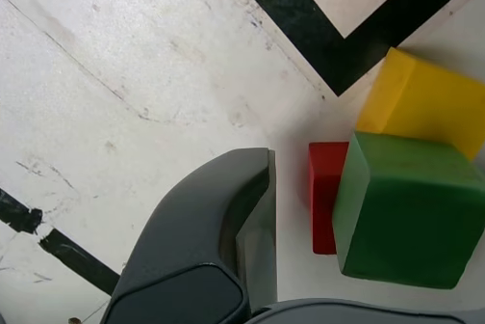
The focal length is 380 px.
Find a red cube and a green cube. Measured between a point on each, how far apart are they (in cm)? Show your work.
Red cube: pixel (323, 195), depth ≈ 16.3 cm
Green cube: pixel (414, 214), depth ≈ 11.9 cm
Offset across the image ≈ 2.3 cm
Depth offset = 16.3 - 11.9 = 4.4 cm
Total distance = sqrt(offset across the image^2 + depth offset^2) = sqrt(2.3^2 + 4.4^2) = 5.0 cm
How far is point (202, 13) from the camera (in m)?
0.165
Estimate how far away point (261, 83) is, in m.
0.178
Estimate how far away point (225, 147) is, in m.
0.195
